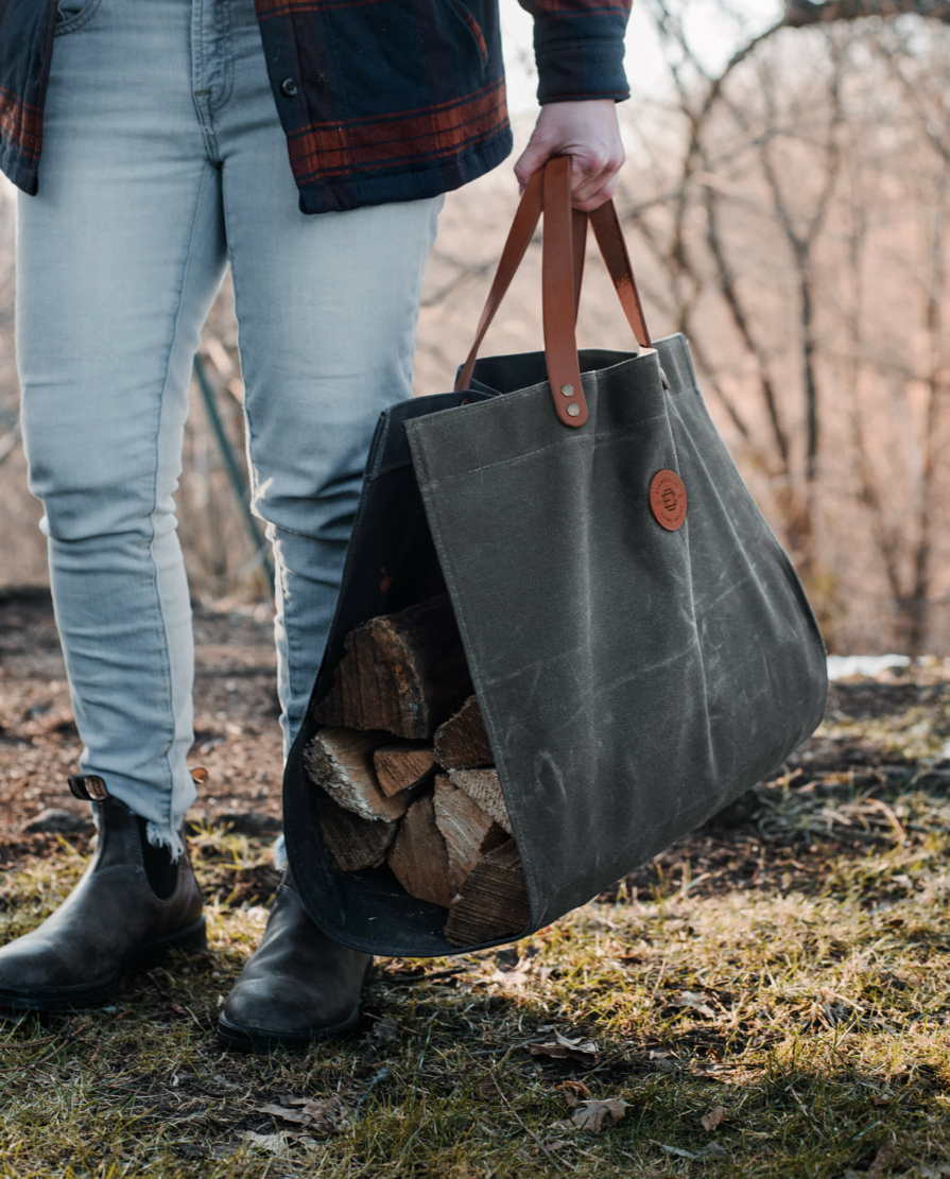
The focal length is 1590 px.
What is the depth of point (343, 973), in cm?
144.1
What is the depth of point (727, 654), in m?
1.446
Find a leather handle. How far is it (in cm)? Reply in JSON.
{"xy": [562, 280], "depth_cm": 138.5}
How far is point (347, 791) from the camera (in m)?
1.461
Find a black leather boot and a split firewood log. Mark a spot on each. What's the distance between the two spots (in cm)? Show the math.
Black leather boot: at (294, 984), depth ≈ 141.7 cm
Split firewood log: at (399, 673), depth ≈ 143.4 cm
Difference in the image plane ≈ 29.1 cm
Depth difference = 143.4 - 141.7 = 1.7 cm
Total distance = √(difference in the image plane² + depth difference²) = √(29.1² + 1.7²) = 29.1 cm
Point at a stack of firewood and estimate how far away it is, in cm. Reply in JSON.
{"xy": [417, 774], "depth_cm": 147.3}
